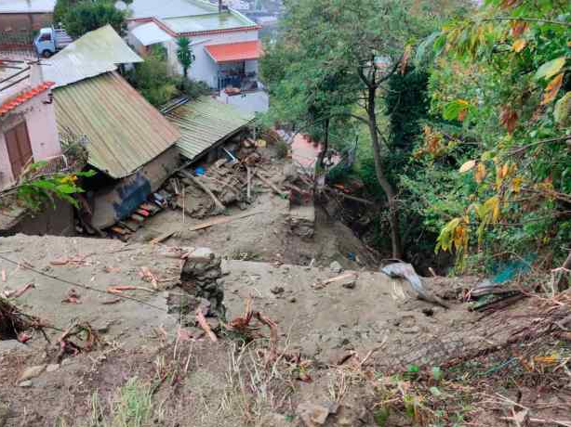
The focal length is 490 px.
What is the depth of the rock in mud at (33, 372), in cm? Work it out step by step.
Edges: (19, 378), (45, 366)
Real size: about 25.3 cm
Apparent size = sqrt((45 - 19)^2 + (378 - 366)^2) = 29 px
Distance = focal length * real size / apparent size = 490 * 25.3 / 29 = 427.5 cm
